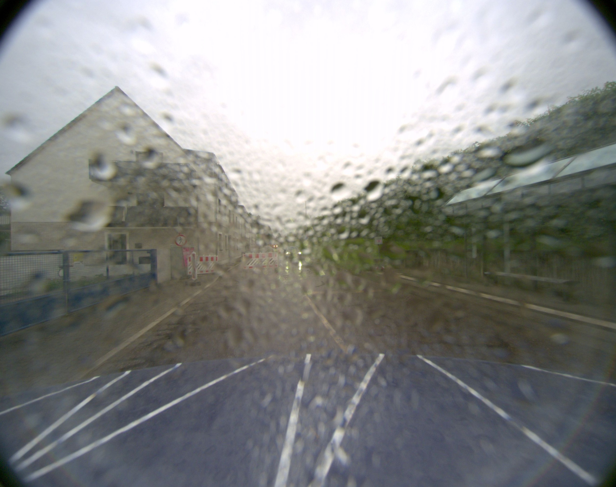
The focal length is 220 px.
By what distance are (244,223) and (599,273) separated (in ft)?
122

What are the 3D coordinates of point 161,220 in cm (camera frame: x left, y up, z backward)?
(943, 165, -1384)

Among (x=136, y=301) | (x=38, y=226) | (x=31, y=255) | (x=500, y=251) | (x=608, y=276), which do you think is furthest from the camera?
(x=38, y=226)

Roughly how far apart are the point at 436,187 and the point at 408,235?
12.7ft

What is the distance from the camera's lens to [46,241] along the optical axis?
46.2 feet

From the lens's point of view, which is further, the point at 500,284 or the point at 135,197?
the point at 135,197

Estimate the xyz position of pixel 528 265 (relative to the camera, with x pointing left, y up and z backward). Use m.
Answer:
(-6.34, -0.55, -6.26)

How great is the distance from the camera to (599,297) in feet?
16.1

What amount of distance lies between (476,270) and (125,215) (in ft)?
66.4

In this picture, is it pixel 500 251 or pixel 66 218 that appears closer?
pixel 500 251

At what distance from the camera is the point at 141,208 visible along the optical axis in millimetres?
13823

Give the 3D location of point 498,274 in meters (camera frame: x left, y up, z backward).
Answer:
(-6.19, -0.93, -7.07)

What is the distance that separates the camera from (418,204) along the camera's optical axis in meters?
12.1

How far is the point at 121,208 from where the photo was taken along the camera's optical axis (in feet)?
44.9

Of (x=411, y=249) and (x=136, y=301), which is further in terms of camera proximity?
(x=411, y=249)

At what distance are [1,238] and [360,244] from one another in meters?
44.6

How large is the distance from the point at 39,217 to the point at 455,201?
76.5ft

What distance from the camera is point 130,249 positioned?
14.9m

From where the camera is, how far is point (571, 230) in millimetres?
6548

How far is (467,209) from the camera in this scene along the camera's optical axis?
6.04m

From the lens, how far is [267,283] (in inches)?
371

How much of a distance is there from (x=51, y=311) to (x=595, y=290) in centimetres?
1227

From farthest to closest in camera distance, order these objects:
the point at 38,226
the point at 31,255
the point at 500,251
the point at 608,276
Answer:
the point at 38,226 → the point at 31,255 → the point at 500,251 → the point at 608,276
